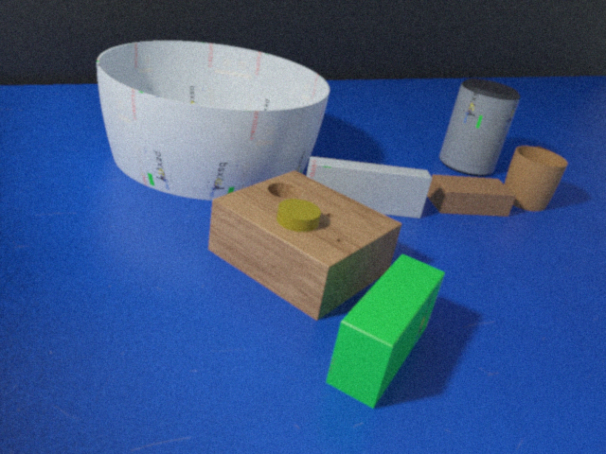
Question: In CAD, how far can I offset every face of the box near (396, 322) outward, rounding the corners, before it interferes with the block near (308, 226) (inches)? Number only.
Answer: 1.1

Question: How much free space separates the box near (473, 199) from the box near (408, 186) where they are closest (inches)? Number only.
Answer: 1.1

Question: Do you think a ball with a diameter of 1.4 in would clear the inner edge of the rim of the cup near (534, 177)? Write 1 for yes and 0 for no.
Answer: 1

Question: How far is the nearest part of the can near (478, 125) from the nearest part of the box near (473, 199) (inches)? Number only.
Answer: 2.5

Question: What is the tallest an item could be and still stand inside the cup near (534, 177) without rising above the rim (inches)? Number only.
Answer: 2.2

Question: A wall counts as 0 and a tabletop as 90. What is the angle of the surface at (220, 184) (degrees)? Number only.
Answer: 12

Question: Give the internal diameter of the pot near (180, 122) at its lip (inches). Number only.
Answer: 9.5

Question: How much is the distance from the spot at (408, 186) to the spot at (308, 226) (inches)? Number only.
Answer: 7.2

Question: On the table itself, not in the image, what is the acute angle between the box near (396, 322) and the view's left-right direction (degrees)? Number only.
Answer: 59

